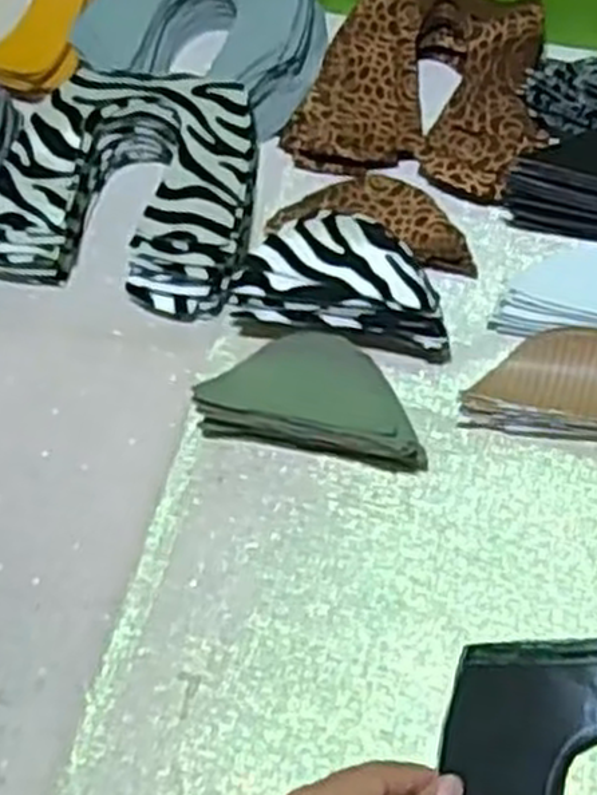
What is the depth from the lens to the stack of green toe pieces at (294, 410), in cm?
55.8
